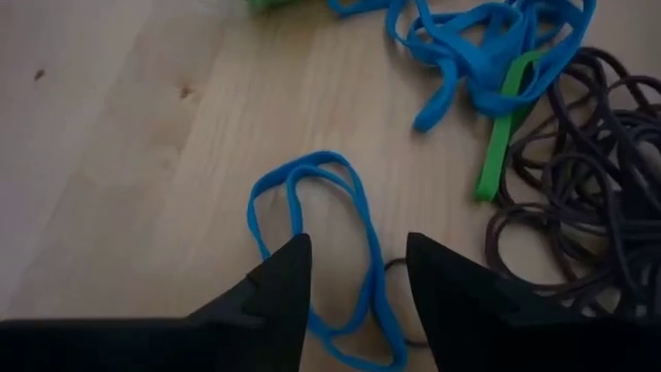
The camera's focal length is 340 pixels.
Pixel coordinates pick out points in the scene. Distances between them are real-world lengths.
Kindly provide the distance between the point at 483,313 and the point at 43,265.
I'd say 15.0 cm.
Quick one: depth of the point at 346,61?
15.4 cm.
Estimate how far from the lens the point at 13,172 is.
Roughly 13.7 cm from the viewpoint.
please estimate depth for the point at 325,155
Estimated at 13.6 cm.
Could you estimate how far the point at 43,265 is from the camera?
That's 12.4 cm.
